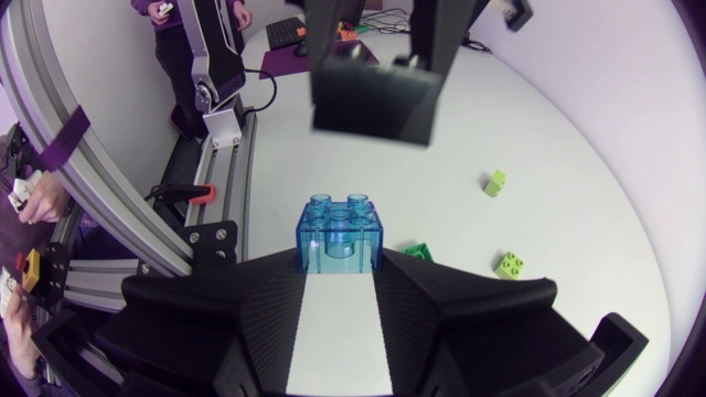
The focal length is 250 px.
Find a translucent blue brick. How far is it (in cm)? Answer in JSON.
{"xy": [339, 227], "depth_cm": 9.1}
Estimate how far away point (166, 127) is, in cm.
138.9
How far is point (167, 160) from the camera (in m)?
1.404
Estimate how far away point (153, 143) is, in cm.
124.8
